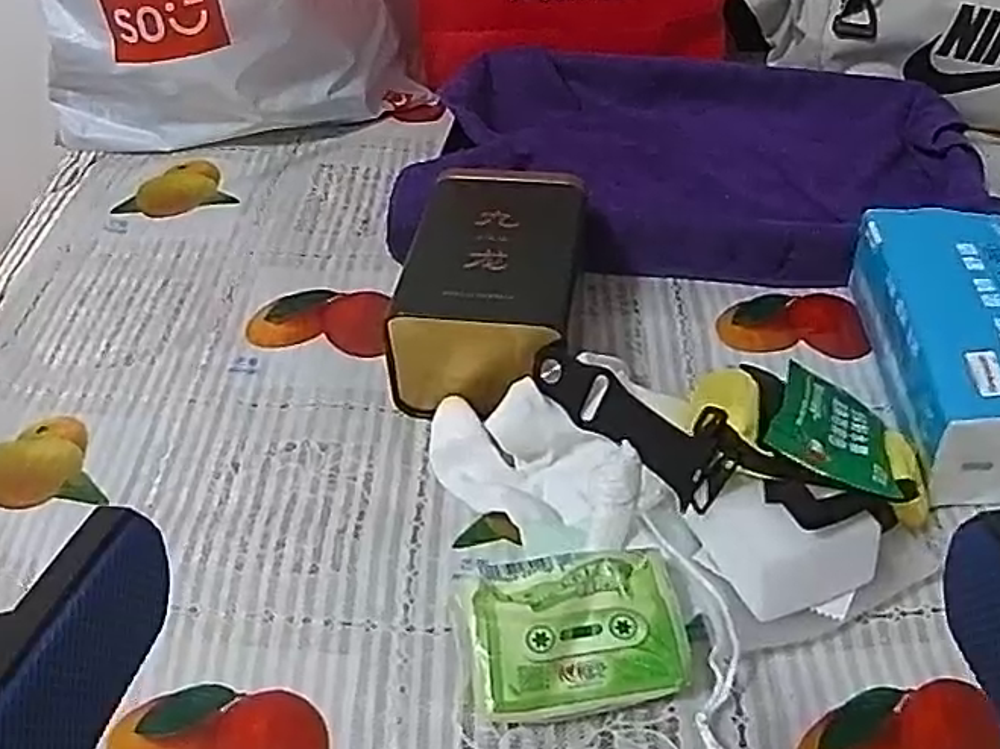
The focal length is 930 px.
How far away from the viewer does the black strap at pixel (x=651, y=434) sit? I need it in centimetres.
About 36.2 centimetres.
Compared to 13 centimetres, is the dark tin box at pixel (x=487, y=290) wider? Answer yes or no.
No
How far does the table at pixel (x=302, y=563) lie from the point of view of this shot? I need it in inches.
Around 13.9 inches.
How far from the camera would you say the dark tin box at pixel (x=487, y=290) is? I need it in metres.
Estimated at 0.403 metres.
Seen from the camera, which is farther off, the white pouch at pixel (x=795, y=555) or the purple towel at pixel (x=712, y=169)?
The purple towel lies farther out.
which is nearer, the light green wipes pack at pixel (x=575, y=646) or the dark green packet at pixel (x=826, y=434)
Closer: the light green wipes pack
